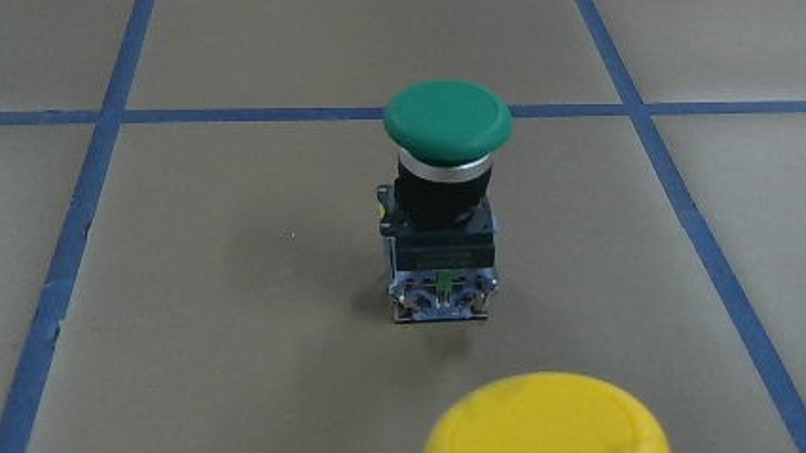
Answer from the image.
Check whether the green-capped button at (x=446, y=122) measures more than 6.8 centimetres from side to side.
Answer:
No.
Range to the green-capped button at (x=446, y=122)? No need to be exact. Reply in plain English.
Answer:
The green-capped button at (x=446, y=122) sits about 26 centimetres away.
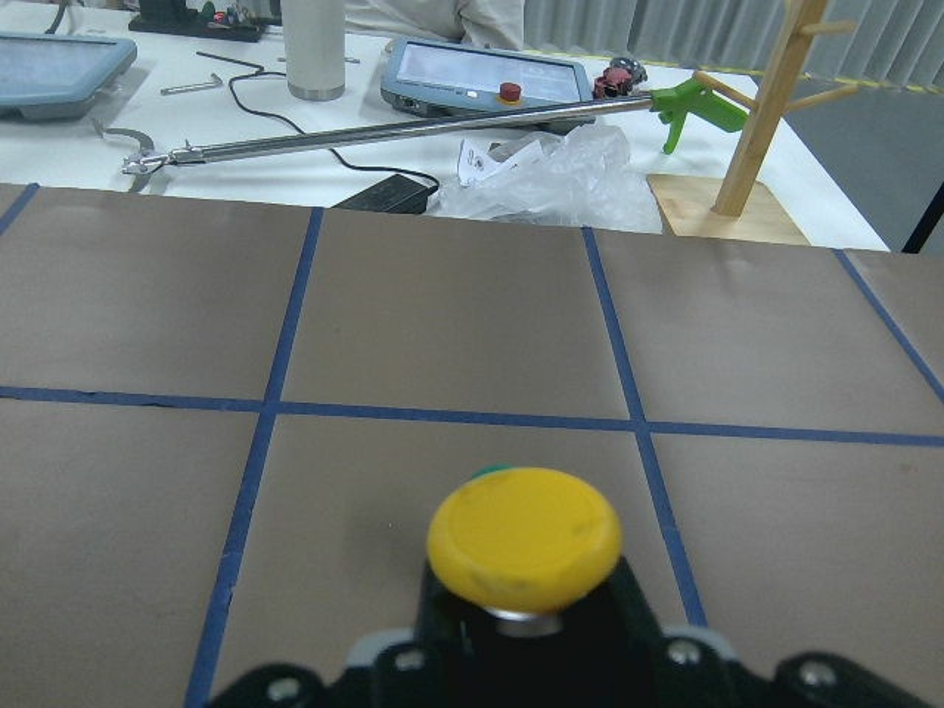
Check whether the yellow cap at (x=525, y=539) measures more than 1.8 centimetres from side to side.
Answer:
Yes.
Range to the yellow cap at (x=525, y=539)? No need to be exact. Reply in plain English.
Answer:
The yellow cap at (x=525, y=539) sits about 14 centimetres away.
